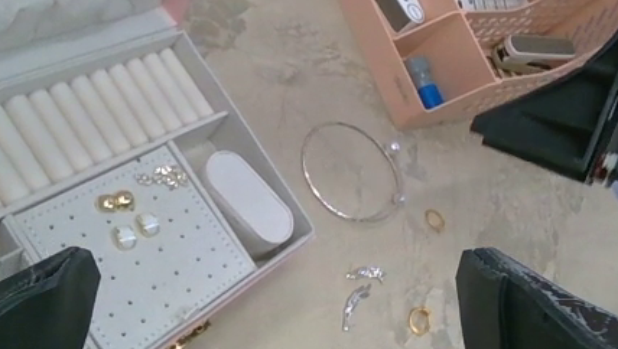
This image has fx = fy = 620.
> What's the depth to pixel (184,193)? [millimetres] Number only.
380
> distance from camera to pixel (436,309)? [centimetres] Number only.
56.1
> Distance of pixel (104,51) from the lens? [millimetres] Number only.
383
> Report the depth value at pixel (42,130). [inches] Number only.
13.9
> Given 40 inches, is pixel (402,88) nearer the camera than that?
Yep
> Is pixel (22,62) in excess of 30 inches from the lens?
Nope
